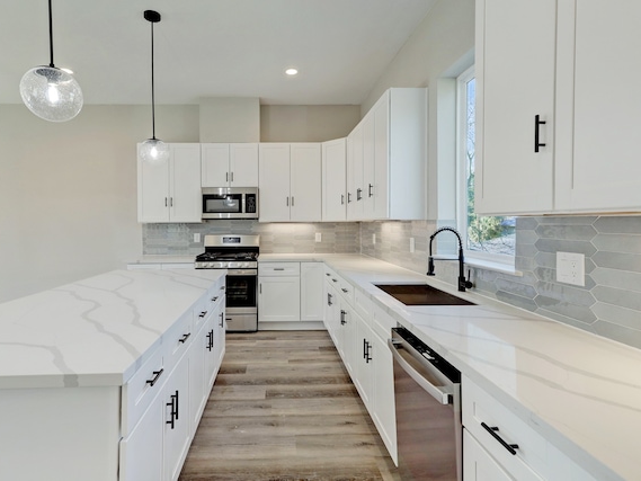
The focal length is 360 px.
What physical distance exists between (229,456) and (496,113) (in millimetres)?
2136

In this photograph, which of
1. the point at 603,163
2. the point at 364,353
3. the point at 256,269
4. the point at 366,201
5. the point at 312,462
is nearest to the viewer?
the point at 603,163

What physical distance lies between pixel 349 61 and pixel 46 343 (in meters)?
3.37

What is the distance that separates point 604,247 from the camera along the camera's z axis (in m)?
1.28

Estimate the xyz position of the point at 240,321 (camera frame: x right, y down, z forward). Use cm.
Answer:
(-94, 95, 417)

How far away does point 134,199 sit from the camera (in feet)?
15.3

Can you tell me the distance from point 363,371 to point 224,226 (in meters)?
2.95

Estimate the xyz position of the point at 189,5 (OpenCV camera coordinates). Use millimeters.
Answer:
(-942, -1691, 2551)

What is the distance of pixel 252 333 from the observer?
165 inches

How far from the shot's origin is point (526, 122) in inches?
47.9

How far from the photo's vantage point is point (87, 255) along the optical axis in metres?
4.65

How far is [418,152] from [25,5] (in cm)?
304

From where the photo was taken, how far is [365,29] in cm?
295

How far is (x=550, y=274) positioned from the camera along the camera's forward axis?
1530 mm

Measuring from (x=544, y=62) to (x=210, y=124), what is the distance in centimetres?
400

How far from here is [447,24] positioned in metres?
2.39

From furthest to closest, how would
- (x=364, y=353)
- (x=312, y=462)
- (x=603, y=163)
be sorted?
(x=364, y=353), (x=312, y=462), (x=603, y=163)

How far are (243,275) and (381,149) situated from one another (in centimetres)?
220

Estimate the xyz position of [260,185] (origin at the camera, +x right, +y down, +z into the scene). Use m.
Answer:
(-0.75, -0.68, 4.44)

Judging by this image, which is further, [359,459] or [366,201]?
[366,201]

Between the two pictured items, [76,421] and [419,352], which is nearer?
[76,421]

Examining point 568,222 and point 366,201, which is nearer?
point 568,222

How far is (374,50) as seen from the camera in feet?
10.8
